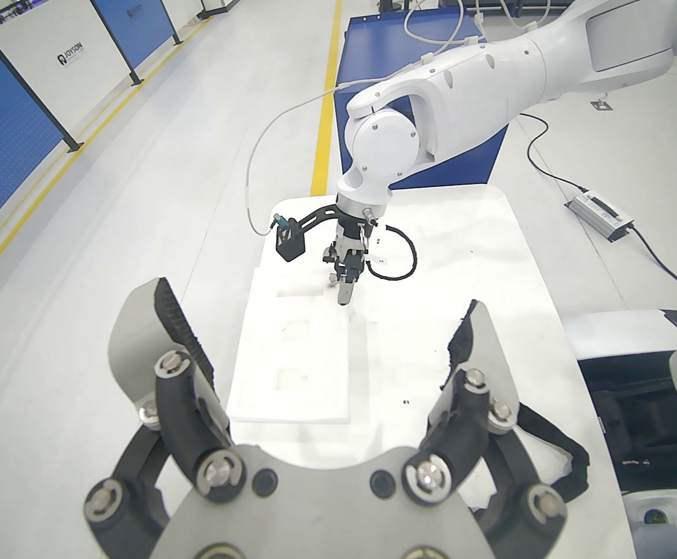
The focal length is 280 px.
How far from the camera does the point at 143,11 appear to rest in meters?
3.305

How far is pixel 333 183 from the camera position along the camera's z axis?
1.737 m

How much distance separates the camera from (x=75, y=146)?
2539mm

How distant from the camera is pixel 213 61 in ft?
10.935

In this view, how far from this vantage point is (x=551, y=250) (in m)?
1.305

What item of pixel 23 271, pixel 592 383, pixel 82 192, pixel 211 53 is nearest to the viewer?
pixel 592 383

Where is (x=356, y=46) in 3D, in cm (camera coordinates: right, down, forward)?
(5.5, -70.7, 83.0)

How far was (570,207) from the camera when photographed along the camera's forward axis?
1425 mm

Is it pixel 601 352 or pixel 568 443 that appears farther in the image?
pixel 601 352

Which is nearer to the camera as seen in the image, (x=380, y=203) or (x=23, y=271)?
(x=380, y=203)

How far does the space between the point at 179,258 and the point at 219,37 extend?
13.972 feet

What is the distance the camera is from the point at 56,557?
0.773 metres

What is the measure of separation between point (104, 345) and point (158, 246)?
624 millimetres

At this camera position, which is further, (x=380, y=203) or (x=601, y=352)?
(x=601, y=352)

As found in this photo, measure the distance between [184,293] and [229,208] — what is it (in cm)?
62.3

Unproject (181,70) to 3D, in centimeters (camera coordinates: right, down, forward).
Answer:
(-197.0, -263.5, 332.3)

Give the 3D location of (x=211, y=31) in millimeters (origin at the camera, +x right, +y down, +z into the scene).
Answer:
(-2012, -3963, 4195)

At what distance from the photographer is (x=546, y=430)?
0.391 m

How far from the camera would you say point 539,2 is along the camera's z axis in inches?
116.74

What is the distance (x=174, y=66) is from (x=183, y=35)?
1.591 meters

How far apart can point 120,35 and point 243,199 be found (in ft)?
11.302

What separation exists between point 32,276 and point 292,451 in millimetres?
2281

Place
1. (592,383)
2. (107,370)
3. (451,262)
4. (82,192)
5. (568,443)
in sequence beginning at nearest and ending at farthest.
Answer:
(568,443) < (451,262) < (592,383) < (107,370) < (82,192)
